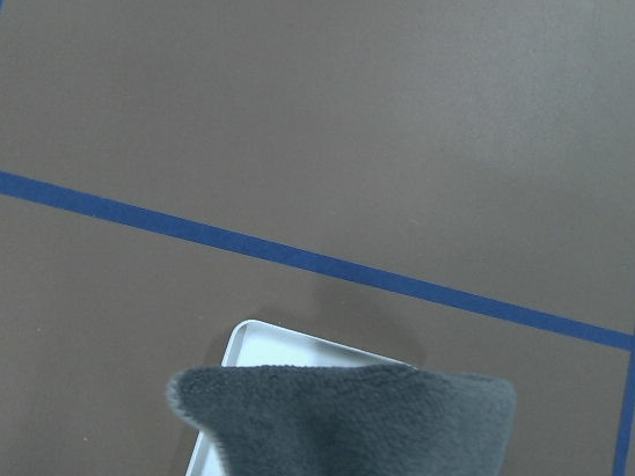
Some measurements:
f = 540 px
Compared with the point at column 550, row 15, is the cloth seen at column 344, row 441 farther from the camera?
no

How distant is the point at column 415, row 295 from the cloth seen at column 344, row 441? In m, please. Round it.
0.13 meters

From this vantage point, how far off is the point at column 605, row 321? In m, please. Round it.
0.33 meters

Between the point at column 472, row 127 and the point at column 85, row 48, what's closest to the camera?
the point at column 85, row 48

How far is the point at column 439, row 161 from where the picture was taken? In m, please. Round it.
0.31 meters

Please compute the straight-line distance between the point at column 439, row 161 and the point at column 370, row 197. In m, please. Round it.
0.05 meters

